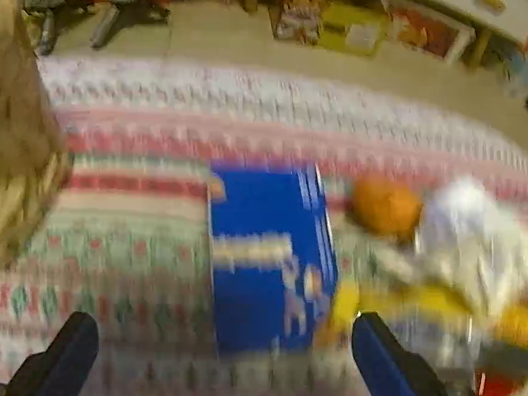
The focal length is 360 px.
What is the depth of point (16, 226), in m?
0.15
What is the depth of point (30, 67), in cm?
12.4
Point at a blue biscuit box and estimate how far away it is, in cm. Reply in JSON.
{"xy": [270, 232], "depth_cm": 16.1}
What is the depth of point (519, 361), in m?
0.10
